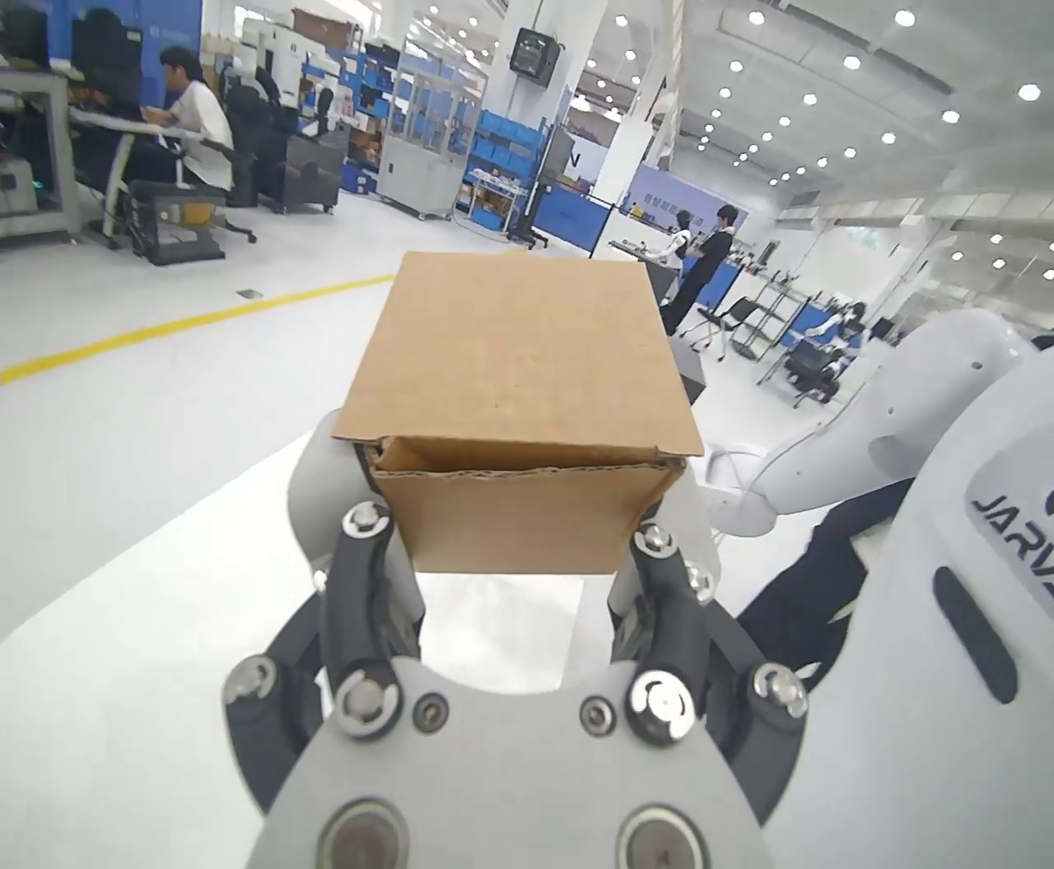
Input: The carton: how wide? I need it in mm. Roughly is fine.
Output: ~84 mm.
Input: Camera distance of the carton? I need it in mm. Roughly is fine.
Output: ~96 mm.
